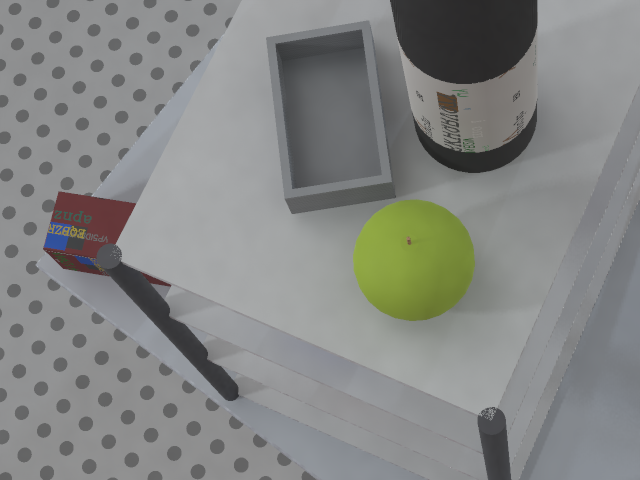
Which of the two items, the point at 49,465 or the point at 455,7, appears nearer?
the point at 455,7

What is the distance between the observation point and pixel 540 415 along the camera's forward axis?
1.455m

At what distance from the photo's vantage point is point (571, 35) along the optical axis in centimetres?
108.5

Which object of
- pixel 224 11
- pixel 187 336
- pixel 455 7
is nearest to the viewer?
pixel 455 7

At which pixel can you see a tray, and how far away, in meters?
(330, 118), 1.087 meters

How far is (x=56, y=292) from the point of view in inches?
96.70

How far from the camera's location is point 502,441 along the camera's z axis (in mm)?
1039

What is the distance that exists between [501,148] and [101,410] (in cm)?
147.4

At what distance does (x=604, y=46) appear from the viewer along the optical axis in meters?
1.079

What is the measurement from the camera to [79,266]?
1.552 metres

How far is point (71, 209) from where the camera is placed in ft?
4.990

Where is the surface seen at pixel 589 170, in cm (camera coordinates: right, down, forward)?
(18.9, -4.9, 105.1)

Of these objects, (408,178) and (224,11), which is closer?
(408,178)

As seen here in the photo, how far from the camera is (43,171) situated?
8.291 ft

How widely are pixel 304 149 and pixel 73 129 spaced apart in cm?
152.2

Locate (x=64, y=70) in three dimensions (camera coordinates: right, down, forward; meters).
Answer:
(-0.439, -0.292, 2.581)

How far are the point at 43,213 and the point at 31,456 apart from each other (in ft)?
1.337

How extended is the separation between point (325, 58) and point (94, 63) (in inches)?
60.45
